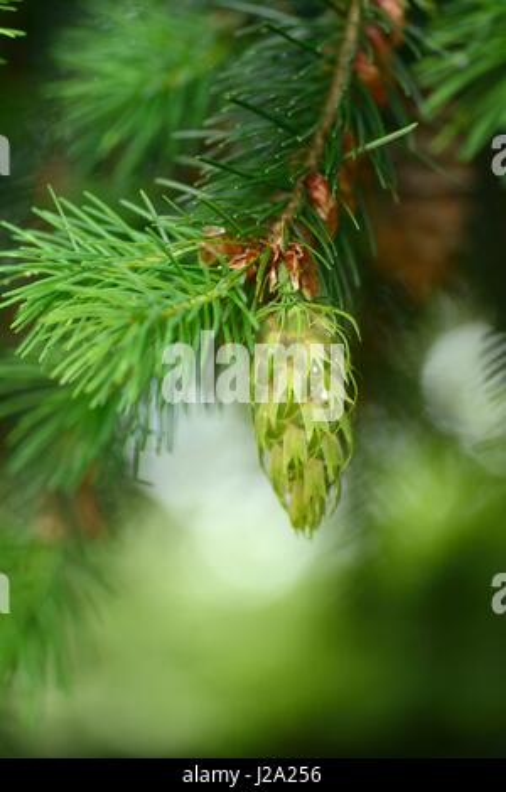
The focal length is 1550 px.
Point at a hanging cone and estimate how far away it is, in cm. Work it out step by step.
Pixel: (304, 408)
Edge pixels: (301, 300), (309, 533)
Apparent span = sqrt((309 - 301)**2 + (533 - 300)**2) = 233 px
Real span ~ 5.8 cm
Distance from the camera = focal length * real span / apparent span = 1550 * 5.8 / 233 = 38.6 cm
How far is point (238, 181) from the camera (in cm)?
44.9
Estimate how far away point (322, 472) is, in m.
0.39
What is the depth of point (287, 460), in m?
0.39
